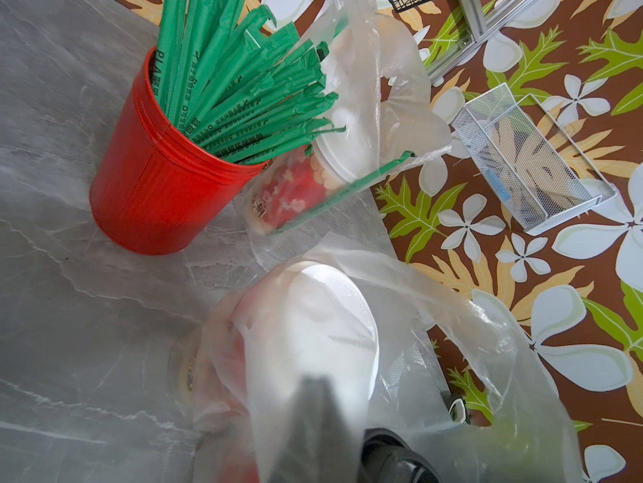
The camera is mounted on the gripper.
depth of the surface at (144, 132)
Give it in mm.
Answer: 175
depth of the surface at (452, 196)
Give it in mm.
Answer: 706
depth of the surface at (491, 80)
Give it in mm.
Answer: 661
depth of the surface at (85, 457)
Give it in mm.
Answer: 187
